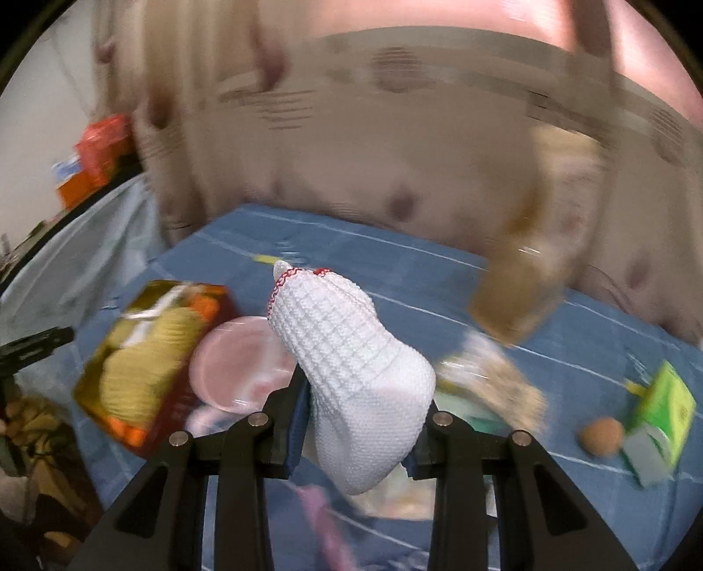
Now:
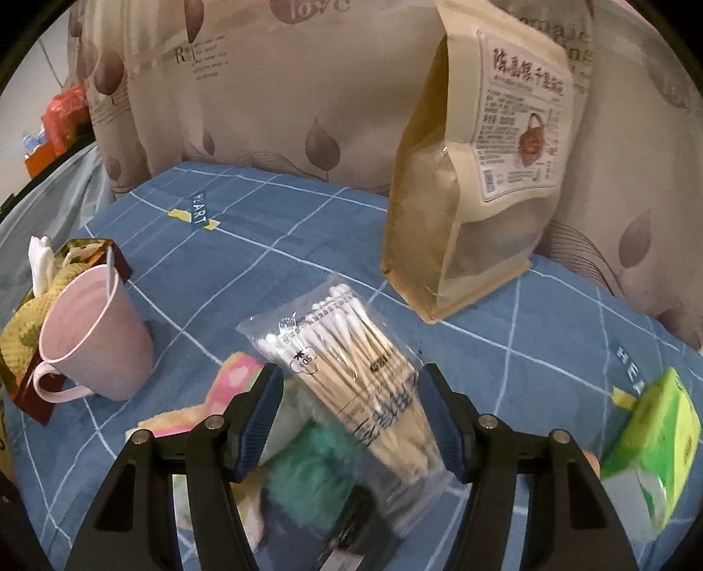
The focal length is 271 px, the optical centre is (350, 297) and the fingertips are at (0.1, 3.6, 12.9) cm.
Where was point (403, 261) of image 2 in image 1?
[490, 307]
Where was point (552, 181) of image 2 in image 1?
[585, 243]
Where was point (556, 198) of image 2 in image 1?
[586, 253]
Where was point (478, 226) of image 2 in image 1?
[544, 285]
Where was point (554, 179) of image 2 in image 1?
[585, 240]
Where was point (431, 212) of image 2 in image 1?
[518, 278]
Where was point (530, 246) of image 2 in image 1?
[568, 287]
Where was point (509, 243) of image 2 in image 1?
[557, 289]
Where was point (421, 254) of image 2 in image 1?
[505, 304]
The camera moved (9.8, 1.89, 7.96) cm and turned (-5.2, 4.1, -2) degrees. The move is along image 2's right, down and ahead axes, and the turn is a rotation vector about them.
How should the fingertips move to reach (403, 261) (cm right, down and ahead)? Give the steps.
Same point in image 1: (490, 307)
Lens distortion: too large to triangulate
Estimated depth ≈ 21.0 cm
Right of the camera = (x - centre x) * depth / focal length = (403 - 350) * 21.0 / 271 = 4.1 cm
Down from the camera = (y - centre y) * depth / focal length = (261 - 297) * 21.0 / 271 = -2.8 cm
Offset = (right, down, depth) - fingertips = (4.1, -2.8, 21.0) - (0.1, 3.6, 12.9) = (4.0, -6.4, 8.1) cm
If I closed now, would that point be between the fingertips? no
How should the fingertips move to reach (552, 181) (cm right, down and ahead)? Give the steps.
Same point in image 1: (585, 243)
Lens distortion: too large to triangulate
Estimated depth ≈ 17.2 cm
Right of the camera ≈ 17.9 cm
Down from the camera ≈ -10.2 cm
Offset = (right, down, depth) - fingertips = (17.9, -10.2, 17.2) - (0.1, 3.6, 12.9) = (17.8, -13.8, 4.3) cm
If I closed now, would that point be between the fingertips? no
